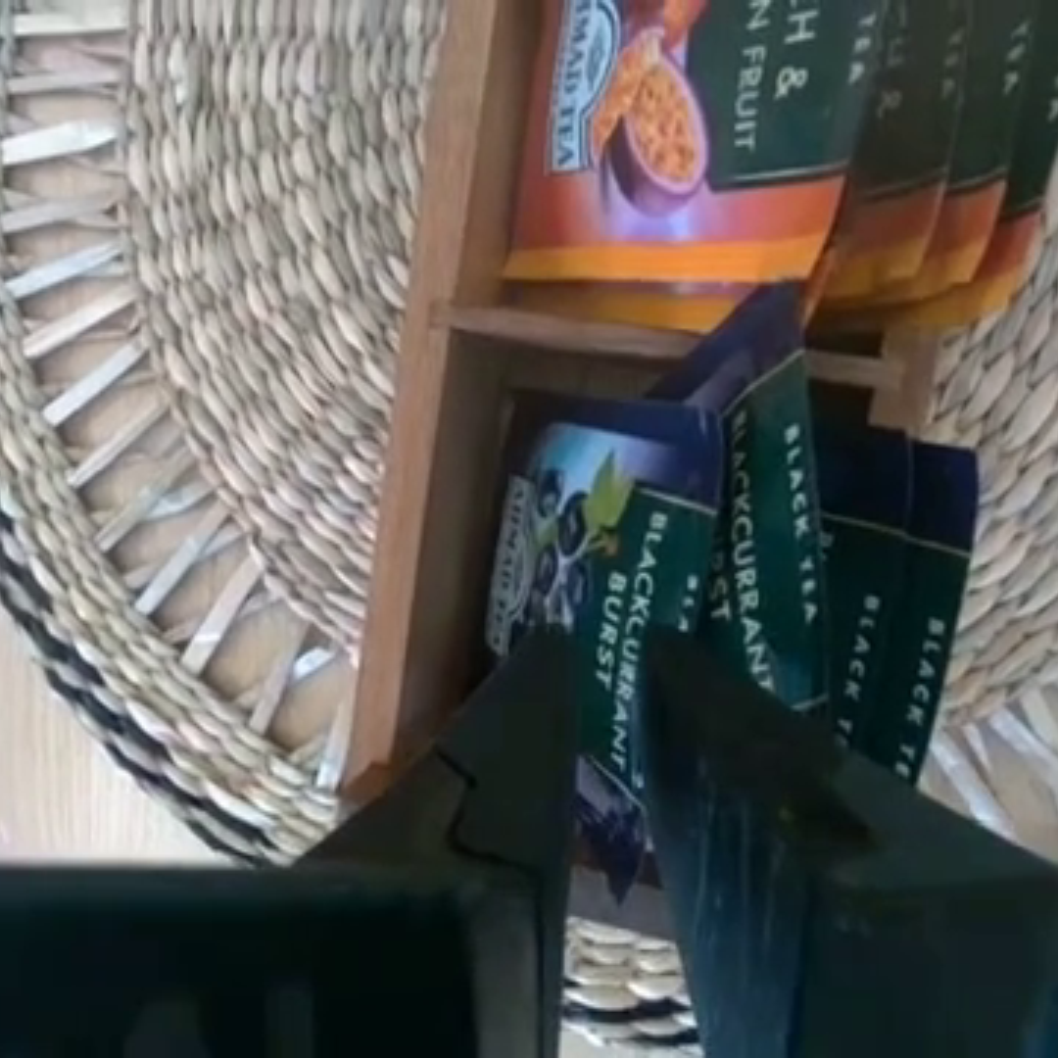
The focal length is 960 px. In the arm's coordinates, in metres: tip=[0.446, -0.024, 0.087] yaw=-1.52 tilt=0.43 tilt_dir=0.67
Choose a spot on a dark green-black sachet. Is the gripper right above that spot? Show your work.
Dark green-black sachet: at (589, 559)
Going straight down, the gripper lands at: (669, 614)
Offset right in the image ≈ -0.006 m
Offset up in the image ≈ 0.014 m
Image right, in the arm's axes = (cos(yaw), sin(yaw)) = (cos(-1.52), sin(-1.52)) = (0.051, -0.999)
Image up, in the arm's axes = (-sin(yaw), cos(yaw)) = (0.999, 0.051)
Move = offset right · image right + offset up · image up = -0.006 · (0.051, -0.999) + 0.014 · (0.999, 0.051) = (0.014, 0.007) m
Target = tip + move = (0.446, -0.024) + (0.014, 0.007) = (0.460, -0.017) m
Distance to move = √(0.014² + 0.007²) = 0.016 m
Lined up (within 0.02 m)? 0.016 < 0.02, so yes
